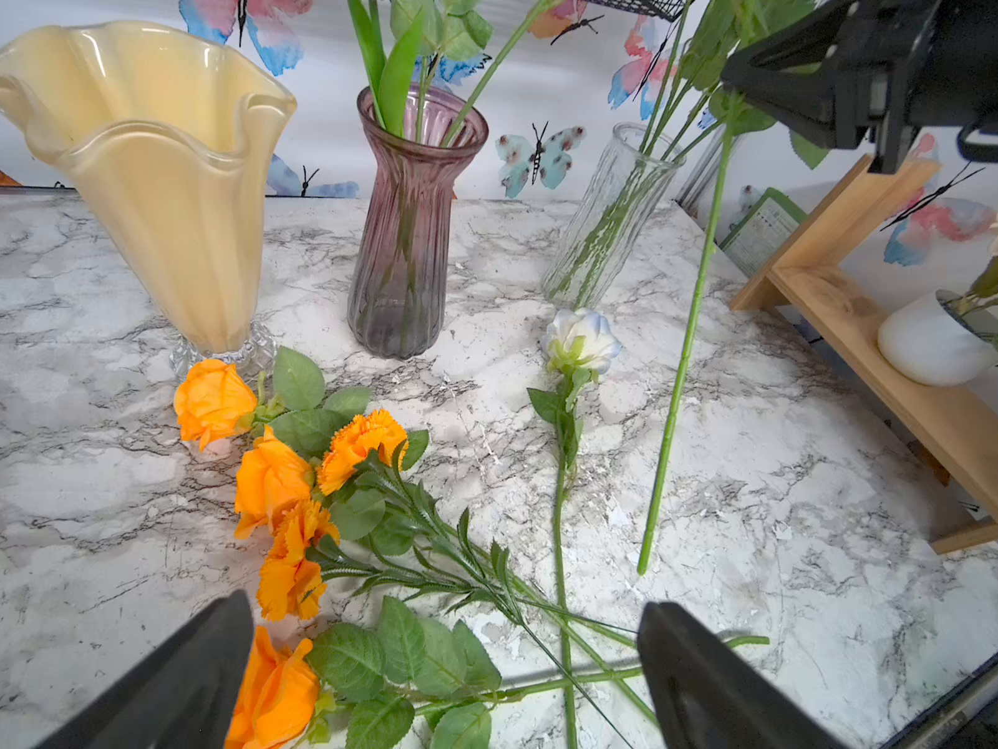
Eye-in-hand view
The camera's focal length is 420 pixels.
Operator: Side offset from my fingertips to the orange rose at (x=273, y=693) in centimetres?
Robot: Looks like 9.2 cm left.
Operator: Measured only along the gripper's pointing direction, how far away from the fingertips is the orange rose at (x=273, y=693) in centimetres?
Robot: 6.8 cm or so.
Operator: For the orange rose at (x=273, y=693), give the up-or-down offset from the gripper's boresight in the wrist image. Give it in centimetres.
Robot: Go 15.4 cm down.
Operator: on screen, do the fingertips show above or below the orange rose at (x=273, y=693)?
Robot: The fingertips appear above the orange rose at (x=273, y=693) in the camera image.
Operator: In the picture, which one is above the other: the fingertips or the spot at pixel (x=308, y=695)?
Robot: The fingertips appear above the spot at pixel (x=308, y=695) in the picture.
